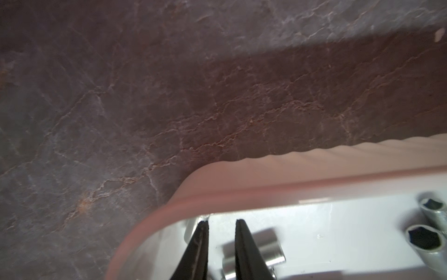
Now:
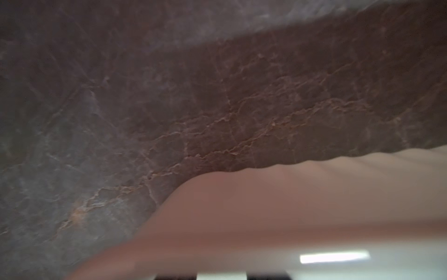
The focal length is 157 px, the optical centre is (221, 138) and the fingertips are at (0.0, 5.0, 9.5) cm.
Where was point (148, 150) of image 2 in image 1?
[148, 145]
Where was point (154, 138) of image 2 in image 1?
[154, 134]
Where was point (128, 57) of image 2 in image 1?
[131, 68]
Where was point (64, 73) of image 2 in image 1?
[73, 80]
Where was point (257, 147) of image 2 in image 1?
[239, 139]
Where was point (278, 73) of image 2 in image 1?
[253, 81]
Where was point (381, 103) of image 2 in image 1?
[329, 103]
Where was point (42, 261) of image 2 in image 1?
[49, 251]
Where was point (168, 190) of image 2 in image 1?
[166, 178]
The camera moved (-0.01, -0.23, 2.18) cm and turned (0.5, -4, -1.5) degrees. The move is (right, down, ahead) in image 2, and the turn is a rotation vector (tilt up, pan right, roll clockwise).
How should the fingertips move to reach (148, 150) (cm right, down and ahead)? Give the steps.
Same point in image 1: (148, 145)
Lens distortion: small
Corrected for the turn = (148, 145) rotated by (-0.5, 4, 1.5) degrees = (161, 144)
Shift in x = 161 − 148 = 13 px
Pixels from centre = 161 − 221 = -60 px
Depth = (focal length × move right − pixels from centre × move ahead) ÷ shift = (157 × (-0.01) − (-60) × 2.18) ÷ 13 = (-1.57 − (-130.8)) ÷ 13 = 129.23 ÷ 13 = 9.9 cm
Right of the camera = (x − centre x) × depth ÷ focal length = (148 − 221) × 9.9 ÷ 157 = -4.6 cm
Down from the camera = (y − centre y) × depth ÷ focal length = (150 − 138) × 9.9 ÷ 157 = 0.8 cm
From the fingertips = (right, down, depth) − fingertips = (-4.6, 0.8, 9.9) − (0.0, 5.0, 9.5) = (-4.6, -4.2, 0.4) cm
Would closing now pinch that exact spot? no
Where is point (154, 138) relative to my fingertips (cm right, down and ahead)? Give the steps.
Same point in image 1: (154, 134)
Lens distortion: small
Corrected for the turn = (154, 134) rotated by (-0.5, 4, 1.5) degrees = (167, 134)
Shift in x = 167 − 154 = 13 px
Pixels from centre = 167 − 221 = -54 px
Depth = (focal length × move right − pixels from centre × move ahead) ÷ shift = (157 × (-0.01) − (-54) × 2.18) ÷ 13 = (-1.57 − (-117.72)) ÷ 13 = 116.15 ÷ 13 = 8.9 cm
Right of the camera = (x − centre x) × depth ÷ focal length = (154 − 221) × 8.9 ÷ 157 = -3.8 cm
Down from the camera = (y − centre y) × depth ÷ focal length = (138 − 138) × 8.9 ÷ 157 = 0.0 cm
From the fingertips = (right, down, depth) − fingertips = (-3.8, 0.0, 8.9) − (0.0, 5.0, 9.5) = (-3.8, -5.0, -0.6) cm
Would closing now pinch that exact spot? no
